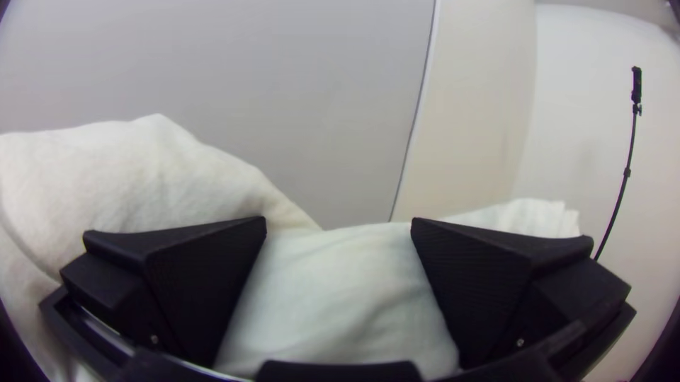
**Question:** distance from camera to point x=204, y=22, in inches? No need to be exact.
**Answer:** 11 in.

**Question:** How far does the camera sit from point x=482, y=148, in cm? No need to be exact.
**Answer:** 78 cm.

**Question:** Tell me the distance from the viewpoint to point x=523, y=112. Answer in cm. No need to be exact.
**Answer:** 94 cm.

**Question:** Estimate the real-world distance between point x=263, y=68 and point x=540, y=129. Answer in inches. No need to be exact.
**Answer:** 54 in.

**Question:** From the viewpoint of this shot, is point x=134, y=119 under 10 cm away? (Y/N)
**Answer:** N.

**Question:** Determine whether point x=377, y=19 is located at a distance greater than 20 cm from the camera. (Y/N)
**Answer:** Y.

